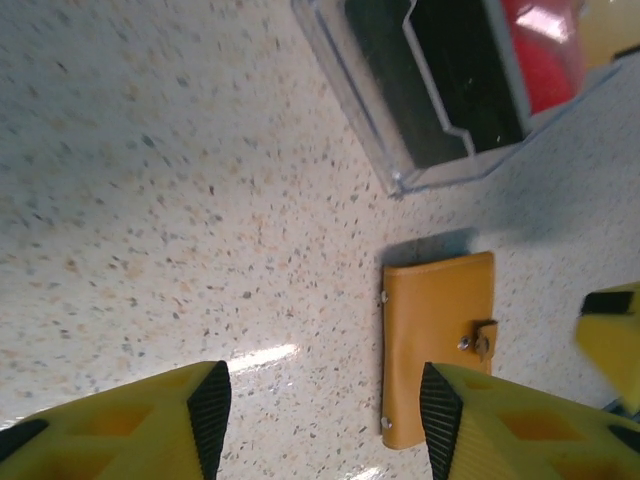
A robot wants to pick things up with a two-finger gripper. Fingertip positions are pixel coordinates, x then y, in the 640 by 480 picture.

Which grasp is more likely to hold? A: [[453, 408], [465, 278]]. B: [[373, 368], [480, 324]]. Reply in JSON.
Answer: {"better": "B", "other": "finger_hits_object"}

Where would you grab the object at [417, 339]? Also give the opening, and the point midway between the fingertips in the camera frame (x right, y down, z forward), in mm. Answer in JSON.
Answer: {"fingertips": [[433, 233], [433, 377]], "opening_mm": 89, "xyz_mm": [67, 40, 228]}

